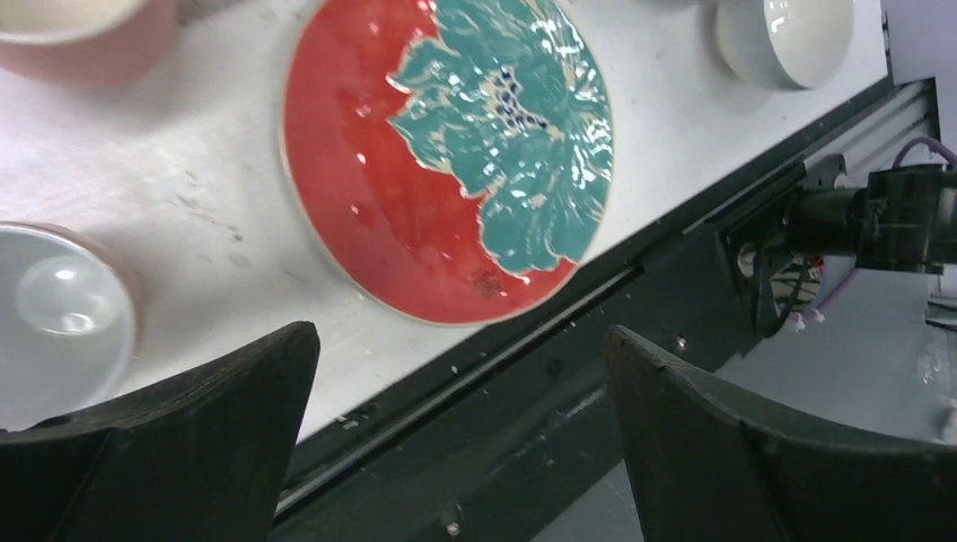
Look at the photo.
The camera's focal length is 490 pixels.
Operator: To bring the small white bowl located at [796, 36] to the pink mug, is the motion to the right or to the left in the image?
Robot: left
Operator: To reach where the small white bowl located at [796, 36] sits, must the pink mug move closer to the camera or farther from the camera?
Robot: farther
